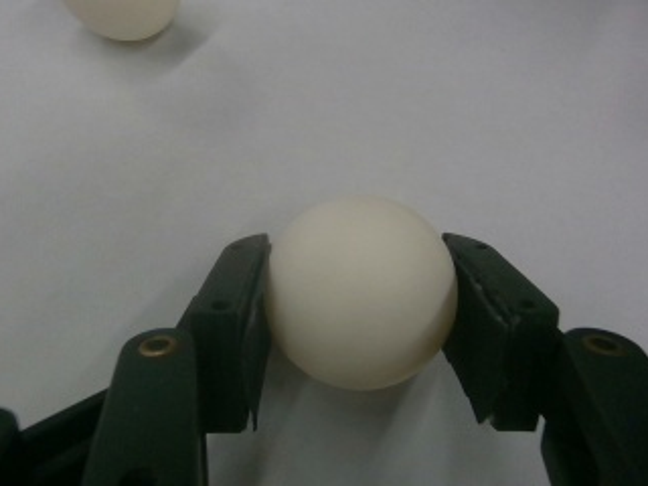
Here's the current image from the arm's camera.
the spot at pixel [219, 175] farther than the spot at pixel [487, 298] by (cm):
5.5
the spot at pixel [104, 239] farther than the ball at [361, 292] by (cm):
4.5
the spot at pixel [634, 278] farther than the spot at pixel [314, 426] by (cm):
3.5
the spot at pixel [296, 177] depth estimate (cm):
13.4
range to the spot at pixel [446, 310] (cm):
7.9
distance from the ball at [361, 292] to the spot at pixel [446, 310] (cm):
1.9
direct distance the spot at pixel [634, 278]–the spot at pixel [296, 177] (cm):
10.6
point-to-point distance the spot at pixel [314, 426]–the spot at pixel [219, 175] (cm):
7.5
